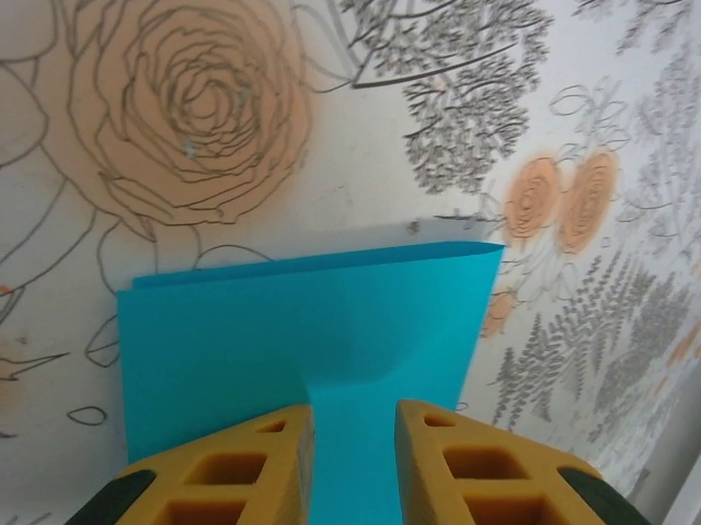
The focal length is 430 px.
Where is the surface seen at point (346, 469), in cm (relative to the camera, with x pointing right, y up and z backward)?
(0.0, -5.8, -12.0)

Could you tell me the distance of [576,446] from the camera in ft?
0.945

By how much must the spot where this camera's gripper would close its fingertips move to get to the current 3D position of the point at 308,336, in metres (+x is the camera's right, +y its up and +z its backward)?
(-0.010, 0.019, 0.000)

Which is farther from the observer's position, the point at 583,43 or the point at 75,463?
the point at 583,43

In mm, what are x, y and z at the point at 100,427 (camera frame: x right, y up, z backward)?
(-42, -28, -74)

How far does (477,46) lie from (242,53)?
0.185 feet

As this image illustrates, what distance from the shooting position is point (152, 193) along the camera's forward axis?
0.065 meters

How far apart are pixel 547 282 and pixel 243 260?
0.127 m

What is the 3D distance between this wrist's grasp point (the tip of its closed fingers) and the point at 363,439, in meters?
0.029

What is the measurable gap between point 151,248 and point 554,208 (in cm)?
12.9

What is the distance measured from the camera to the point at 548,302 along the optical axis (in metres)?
0.171

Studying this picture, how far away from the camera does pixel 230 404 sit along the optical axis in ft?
0.290

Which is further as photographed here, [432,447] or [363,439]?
[363,439]

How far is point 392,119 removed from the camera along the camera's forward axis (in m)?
0.088

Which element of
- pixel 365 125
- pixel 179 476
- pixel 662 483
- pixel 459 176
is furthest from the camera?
pixel 662 483

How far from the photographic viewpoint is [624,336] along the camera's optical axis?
10.27 inches

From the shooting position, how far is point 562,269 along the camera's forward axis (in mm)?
167

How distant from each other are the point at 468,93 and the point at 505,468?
0.079 meters

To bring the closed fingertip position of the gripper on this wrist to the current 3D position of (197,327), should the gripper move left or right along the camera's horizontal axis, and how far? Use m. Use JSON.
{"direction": "left", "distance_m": 0.029}

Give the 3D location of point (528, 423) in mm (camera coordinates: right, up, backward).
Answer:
(89, -79, -210)

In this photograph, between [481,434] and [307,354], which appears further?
[307,354]

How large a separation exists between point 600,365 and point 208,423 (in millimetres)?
244

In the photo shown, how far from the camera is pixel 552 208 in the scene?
145 mm

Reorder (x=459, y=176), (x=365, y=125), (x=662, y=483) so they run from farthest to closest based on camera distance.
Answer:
1. (x=662, y=483)
2. (x=459, y=176)
3. (x=365, y=125)

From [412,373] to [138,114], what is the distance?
0.304ft

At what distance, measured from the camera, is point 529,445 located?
7.0 centimetres

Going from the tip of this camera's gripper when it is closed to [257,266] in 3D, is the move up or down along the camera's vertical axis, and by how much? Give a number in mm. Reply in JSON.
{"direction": "up", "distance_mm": 34}
